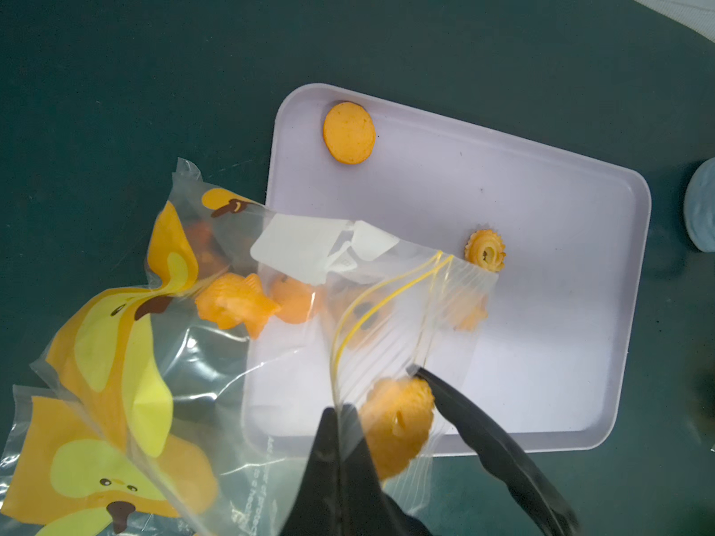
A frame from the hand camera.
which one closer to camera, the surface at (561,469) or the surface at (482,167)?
the surface at (482,167)
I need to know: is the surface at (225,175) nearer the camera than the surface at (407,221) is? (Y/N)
Y
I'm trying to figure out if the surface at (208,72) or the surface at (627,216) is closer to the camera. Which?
the surface at (208,72)
